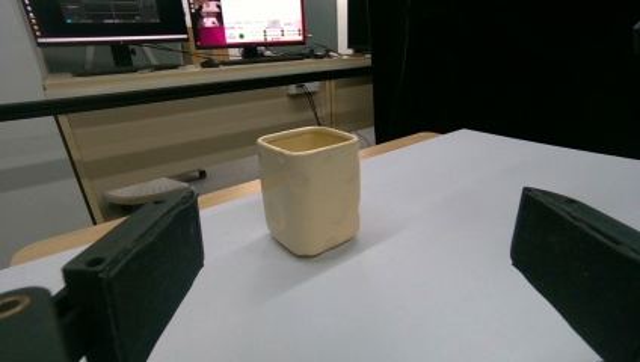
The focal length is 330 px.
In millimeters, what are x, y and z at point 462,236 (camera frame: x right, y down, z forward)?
(150, 58, 341)

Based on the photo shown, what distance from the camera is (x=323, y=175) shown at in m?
0.288

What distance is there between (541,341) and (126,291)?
0.847 feet

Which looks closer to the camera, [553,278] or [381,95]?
[553,278]

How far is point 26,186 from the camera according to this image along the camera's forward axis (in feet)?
3.653

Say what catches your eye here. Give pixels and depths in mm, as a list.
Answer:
- cup [310,187]: 283 mm

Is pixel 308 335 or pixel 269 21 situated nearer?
pixel 308 335

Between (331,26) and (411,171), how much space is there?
3.654 metres

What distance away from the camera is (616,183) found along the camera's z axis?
44.0 centimetres

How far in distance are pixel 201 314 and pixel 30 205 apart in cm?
127.4

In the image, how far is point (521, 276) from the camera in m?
0.276

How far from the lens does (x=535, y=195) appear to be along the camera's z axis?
85 millimetres

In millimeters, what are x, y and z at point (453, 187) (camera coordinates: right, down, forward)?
(187, 10, 454)

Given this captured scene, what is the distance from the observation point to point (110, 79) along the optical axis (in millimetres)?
1196

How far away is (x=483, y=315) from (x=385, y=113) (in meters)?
1.522

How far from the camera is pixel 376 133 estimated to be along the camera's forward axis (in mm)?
1760

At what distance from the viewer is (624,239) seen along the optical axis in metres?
0.065

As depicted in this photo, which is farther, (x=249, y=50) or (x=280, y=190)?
(x=249, y=50)
